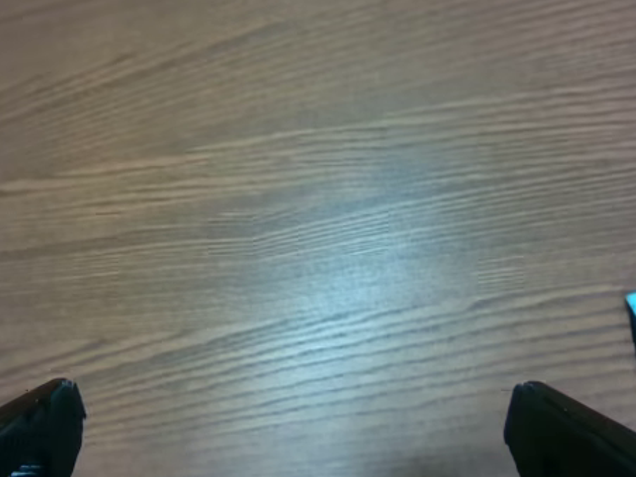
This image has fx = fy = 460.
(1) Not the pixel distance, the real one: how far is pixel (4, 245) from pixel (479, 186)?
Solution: around 43.1 centimetres
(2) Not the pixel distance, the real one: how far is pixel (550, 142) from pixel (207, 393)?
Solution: around 33.4 centimetres
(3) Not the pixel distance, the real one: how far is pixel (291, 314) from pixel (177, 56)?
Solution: around 28.1 centimetres
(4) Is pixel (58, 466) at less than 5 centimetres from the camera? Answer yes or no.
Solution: no
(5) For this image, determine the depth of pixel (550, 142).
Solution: around 36.7 centimetres
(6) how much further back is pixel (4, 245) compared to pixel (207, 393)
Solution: around 6.3 centimetres
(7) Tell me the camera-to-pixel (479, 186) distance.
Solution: around 36.7 centimetres
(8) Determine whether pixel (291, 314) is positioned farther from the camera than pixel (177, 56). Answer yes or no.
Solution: no
